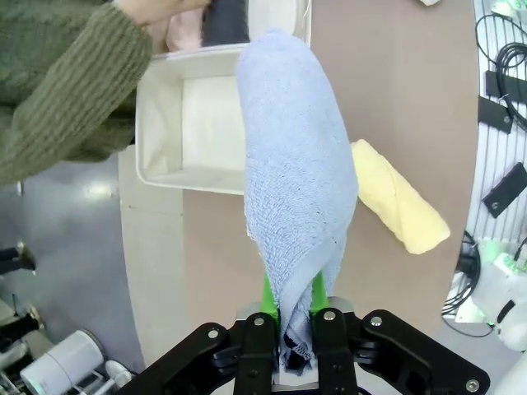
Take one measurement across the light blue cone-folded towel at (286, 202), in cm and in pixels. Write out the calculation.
Real size ≈ 5.8 cm
Opposite edges: (244, 205), (356, 198)
Apparent size = √((356 - 244)² + (205 - 198)²) = 112 px
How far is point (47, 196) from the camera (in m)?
2.18
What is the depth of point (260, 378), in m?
0.08
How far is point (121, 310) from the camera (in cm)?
211.8
